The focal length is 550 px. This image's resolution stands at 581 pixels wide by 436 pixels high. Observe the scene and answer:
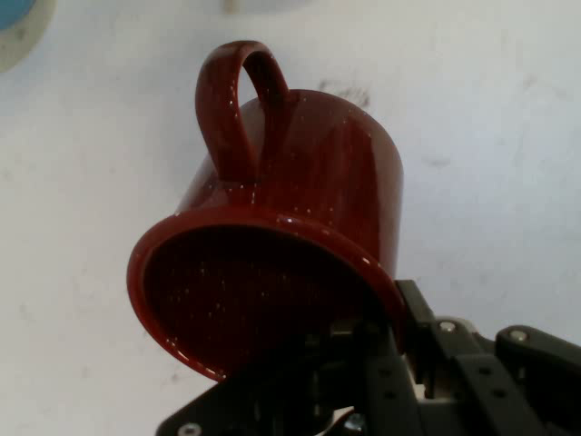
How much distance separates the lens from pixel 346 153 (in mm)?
178

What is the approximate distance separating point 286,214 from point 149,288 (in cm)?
6.7

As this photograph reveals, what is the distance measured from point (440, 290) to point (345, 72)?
0.15 meters

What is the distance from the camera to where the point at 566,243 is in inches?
13.09

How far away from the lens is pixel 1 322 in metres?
0.40

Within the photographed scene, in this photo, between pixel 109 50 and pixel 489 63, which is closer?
pixel 489 63

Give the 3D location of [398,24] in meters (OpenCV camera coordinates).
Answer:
(0.069, -0.123, 0.353)

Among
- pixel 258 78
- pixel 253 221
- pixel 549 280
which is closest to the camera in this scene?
pixel 253 221

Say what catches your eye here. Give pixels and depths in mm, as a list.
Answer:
- red mug (272, 264): 222 mm

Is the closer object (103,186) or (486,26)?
(486,26)

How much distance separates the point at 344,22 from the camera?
14.14 inches

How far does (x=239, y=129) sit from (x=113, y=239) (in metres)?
0.27

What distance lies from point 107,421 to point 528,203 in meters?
0.32

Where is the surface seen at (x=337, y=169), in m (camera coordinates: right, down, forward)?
(0.014, -0.015, 0.169)

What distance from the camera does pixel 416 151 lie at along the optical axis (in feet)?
1.15

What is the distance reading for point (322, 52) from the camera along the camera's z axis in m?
0.36

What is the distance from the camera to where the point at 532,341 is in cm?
13.4

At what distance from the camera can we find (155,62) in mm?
382
